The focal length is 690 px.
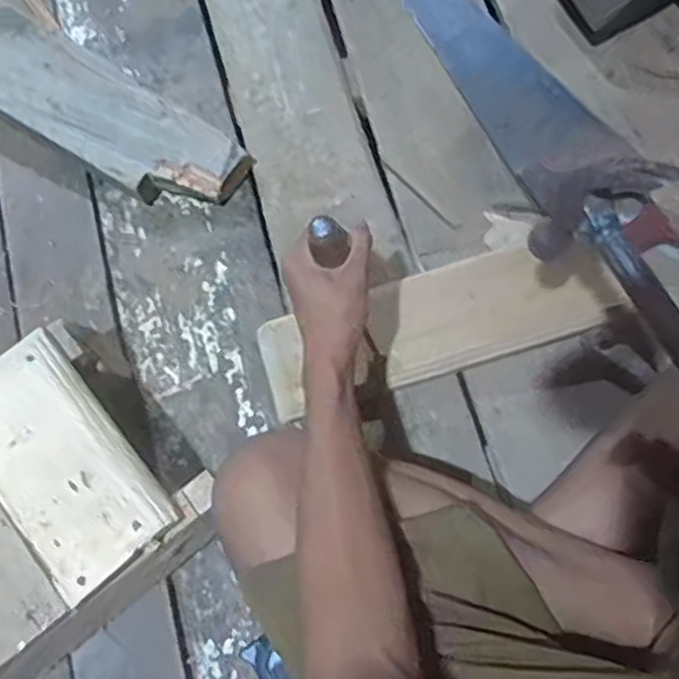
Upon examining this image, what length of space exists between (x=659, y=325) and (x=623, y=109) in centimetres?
46.0

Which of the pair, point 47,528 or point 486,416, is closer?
point 47,528

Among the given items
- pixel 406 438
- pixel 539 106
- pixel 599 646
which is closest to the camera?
pixel 599 646

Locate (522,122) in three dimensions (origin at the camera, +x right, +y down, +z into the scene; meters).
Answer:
(0.205, -0.242, 0.758)

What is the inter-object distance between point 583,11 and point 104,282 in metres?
0.628

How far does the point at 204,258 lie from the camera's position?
0.768 metres

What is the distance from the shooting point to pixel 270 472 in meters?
0.497

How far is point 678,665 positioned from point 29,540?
1.620 ft

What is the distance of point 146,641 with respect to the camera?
65.2 cm

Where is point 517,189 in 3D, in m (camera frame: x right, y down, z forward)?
(0.195, -0.164, 0.744)

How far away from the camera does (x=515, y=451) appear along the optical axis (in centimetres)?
68.5

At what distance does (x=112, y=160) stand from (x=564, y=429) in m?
0.549

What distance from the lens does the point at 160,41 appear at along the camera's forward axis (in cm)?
83.9

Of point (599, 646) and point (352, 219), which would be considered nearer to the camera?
point (599, 646)

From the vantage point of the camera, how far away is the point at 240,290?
75.0 centimetres

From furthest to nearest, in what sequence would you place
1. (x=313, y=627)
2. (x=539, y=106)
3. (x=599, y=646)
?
1. (x=539, y=106)
2. (x=599, y=646)
3. (x=313, y=627)

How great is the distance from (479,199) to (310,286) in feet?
0.989

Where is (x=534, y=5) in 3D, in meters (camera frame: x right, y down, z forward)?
(0.236, -0.404, 0.817)

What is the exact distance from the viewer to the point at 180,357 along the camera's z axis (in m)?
0.736

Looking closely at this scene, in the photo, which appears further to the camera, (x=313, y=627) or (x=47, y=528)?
(x=47, y=528)

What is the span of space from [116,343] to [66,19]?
17.00 inches

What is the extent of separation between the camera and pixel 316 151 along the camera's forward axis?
796 mm

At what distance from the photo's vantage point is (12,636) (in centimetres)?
54.5
